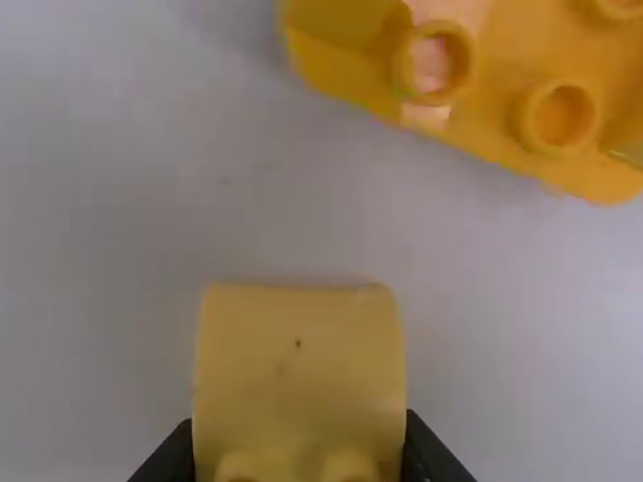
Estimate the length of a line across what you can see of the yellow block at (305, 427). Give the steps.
Actual size: about 3.0 cm
Opposite edges: (193, 427), (404, 427)
Size in the image = 404 - 193 = 211 px
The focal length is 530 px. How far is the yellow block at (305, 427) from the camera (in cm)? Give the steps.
Distance = focal length * actual size / size in the image = 530 * 3.0 / 211 = 7.5 cm
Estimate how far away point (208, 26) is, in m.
0.078
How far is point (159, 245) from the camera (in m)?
0.088
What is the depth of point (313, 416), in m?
0.074
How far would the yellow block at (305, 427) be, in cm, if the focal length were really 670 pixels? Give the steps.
Distance = focal length * actual size / size in the image = 670 * 3.0 / 211 = 9.5 cm
